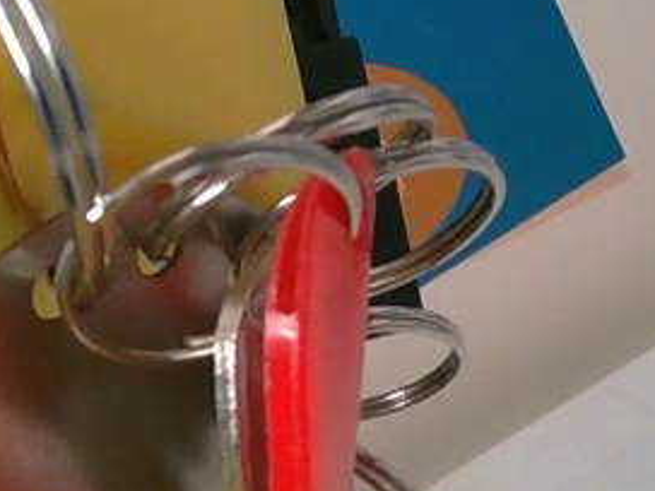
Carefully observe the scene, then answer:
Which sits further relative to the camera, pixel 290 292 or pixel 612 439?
pixel 612 439

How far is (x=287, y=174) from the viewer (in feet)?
0.234

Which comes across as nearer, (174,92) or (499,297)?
(174,92)

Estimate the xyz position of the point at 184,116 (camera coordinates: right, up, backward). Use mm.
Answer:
(-10, 8, -64)

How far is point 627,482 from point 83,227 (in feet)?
2.146

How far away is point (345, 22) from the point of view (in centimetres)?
71.1

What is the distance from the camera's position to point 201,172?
0.061 meters

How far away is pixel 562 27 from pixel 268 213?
0.719 m

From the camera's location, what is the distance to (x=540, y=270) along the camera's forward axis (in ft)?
2.615

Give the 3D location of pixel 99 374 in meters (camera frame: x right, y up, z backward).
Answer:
(-0.017, -0.009, -0.068)

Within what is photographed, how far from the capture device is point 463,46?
734 millimetres

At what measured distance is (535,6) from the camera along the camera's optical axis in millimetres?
738

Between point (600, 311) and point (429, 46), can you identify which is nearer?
point (429, 46)

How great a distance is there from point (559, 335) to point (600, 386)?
0.072 m

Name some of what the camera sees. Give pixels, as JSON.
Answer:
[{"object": "key", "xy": [314, 451]}]

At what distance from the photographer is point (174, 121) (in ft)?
0.207

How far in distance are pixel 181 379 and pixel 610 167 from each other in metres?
0.758

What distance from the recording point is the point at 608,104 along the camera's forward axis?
30.41 inches
